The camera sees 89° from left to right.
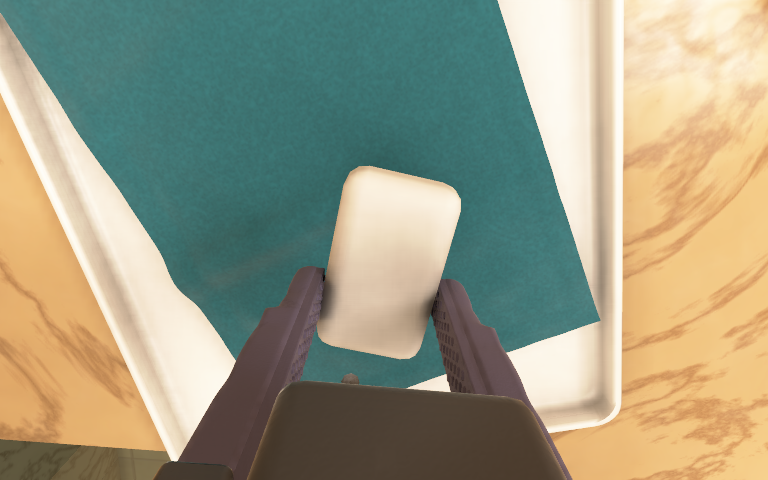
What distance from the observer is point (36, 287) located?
316mm

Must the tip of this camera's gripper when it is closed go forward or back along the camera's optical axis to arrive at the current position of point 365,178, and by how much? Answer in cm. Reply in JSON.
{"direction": "back", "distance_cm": 2.8}

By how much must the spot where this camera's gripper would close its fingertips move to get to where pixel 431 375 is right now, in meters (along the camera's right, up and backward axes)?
(0.038, -0.082, -0.135)

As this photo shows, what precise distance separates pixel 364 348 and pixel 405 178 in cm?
7.0

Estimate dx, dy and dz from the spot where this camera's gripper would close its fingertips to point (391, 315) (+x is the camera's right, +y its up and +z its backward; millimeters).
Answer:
(5, -8, 13)

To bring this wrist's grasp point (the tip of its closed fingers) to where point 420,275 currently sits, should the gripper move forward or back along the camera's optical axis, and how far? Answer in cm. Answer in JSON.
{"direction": "back", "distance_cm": 1.9}

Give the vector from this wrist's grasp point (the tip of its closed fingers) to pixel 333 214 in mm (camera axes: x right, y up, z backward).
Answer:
(-31, 38, -89)

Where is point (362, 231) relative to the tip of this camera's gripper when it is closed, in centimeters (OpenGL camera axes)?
(-0.6, 2.5, 2.4)

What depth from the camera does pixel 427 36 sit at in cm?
23.0

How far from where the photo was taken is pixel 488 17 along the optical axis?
226 millimetres

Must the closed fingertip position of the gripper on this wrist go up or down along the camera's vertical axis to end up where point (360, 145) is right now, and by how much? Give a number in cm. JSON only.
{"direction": "up", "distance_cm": 8.1}

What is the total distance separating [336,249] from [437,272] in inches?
1.54

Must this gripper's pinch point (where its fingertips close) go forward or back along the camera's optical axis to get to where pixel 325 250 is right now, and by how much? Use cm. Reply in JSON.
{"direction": "forward", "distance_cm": 10.4}

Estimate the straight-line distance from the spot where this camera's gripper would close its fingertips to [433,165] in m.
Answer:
0.11

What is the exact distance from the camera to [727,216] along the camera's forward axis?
30.0 centimetres

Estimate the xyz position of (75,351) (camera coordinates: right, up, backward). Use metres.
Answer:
(-0.262, -0.095, -0.335)

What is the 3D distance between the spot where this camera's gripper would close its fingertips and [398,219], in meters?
0.04

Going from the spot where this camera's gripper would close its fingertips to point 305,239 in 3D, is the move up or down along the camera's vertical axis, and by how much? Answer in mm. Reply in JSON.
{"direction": "up", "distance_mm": 22}

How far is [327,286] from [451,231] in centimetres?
5.2

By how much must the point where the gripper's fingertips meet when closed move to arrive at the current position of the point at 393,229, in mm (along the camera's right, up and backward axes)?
(5, 25, 24)
